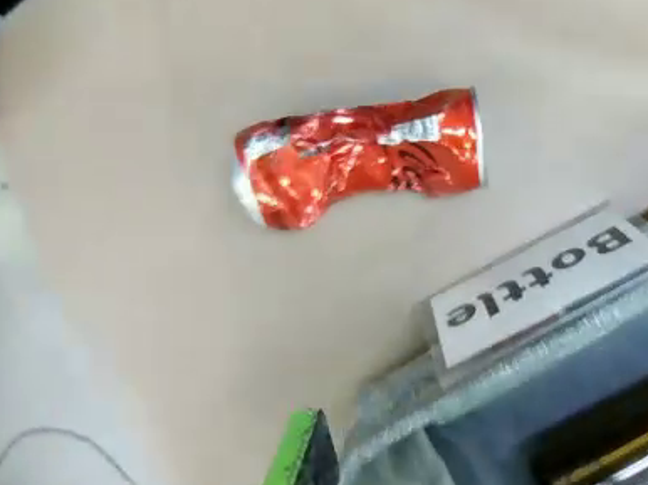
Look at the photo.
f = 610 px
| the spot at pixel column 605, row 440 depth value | 28.8 cm. |
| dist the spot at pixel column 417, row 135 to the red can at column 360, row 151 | 2.9 cm. |
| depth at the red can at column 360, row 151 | 28.8 cm. |
